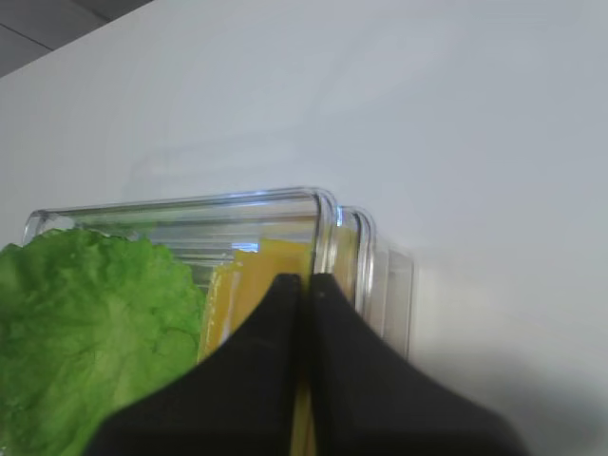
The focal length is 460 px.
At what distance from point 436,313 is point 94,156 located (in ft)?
1.032

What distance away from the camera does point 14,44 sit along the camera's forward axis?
42.11 inches

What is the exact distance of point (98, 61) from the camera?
0.425 metres

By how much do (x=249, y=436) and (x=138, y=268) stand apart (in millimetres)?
210

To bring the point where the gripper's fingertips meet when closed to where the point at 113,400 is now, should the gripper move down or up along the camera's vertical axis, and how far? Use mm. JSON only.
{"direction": "down", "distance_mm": 65}

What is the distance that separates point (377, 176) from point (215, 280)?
0.088 meters

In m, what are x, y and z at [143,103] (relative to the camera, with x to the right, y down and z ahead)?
(-0.125, -0.085, 0.358)

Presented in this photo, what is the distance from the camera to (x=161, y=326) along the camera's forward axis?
22.6cm

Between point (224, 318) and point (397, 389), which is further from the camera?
point (224, 318)

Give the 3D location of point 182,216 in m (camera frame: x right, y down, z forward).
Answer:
(-0.058, 0.001, 0.218)

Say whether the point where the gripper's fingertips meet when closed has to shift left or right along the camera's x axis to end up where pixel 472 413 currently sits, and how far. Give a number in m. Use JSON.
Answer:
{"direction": "right", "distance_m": 0.021}

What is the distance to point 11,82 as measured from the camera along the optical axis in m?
0.556

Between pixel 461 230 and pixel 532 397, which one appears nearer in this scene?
pixel 532 397

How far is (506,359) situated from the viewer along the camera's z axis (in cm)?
16.2

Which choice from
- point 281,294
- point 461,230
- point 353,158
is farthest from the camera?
point 353,158

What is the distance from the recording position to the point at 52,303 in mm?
241

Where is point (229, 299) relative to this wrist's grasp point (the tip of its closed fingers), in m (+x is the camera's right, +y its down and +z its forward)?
(-0.033, 0.012, 0.076)

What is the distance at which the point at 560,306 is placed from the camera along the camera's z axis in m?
0.157

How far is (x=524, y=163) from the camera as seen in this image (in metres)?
0.176

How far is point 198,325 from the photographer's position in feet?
0.712

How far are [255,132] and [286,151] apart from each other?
3.0cm

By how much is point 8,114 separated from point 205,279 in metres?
0.451

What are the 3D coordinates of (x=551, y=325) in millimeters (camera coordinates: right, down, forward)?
(82, 38, 157)

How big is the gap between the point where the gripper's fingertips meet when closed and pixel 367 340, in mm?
40

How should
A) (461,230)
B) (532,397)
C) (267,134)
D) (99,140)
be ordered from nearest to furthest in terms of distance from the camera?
(532,397)
(461,230)
(267,134)
(99,140)

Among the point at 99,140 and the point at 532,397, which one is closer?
the point at 532,397
